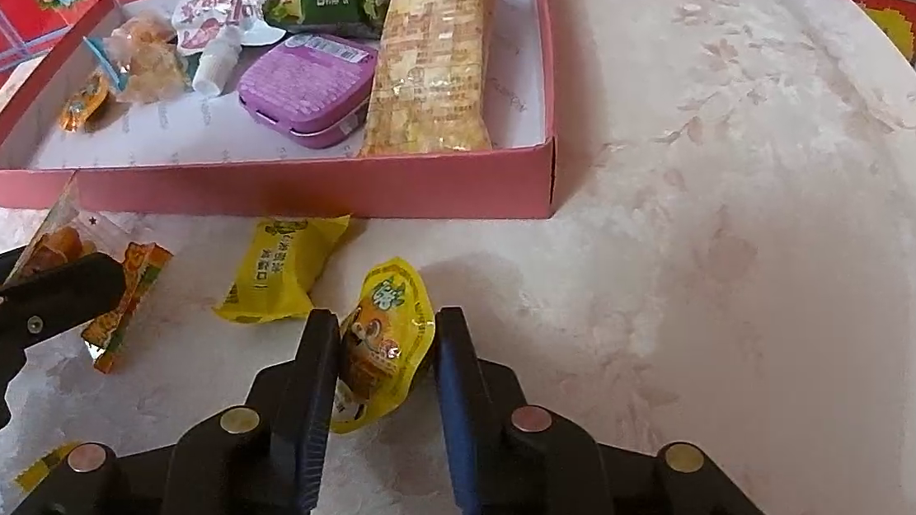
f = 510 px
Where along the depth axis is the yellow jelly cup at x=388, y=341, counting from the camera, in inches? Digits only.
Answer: 4.3
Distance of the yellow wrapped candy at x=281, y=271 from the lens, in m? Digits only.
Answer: 0.135
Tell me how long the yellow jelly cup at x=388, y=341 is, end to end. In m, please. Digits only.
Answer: 0.038
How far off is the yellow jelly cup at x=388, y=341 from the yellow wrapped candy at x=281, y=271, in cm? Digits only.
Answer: 4.1
